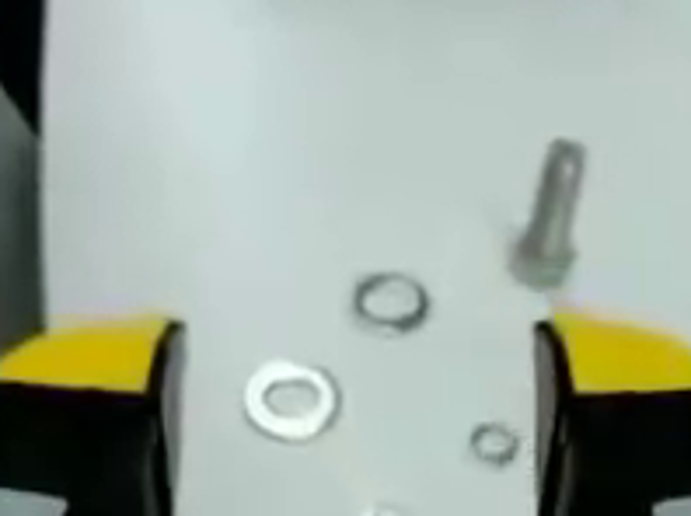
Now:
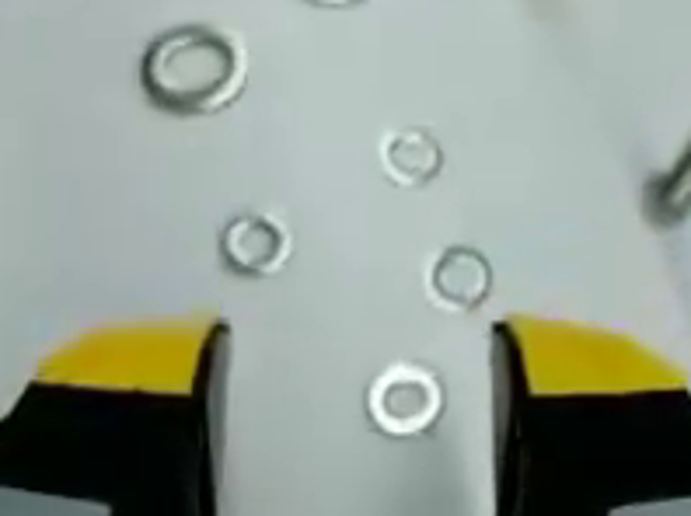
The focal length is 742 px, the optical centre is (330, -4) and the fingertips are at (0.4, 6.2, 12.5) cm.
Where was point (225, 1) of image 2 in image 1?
[303, 339]
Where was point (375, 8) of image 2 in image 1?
[428, 331]
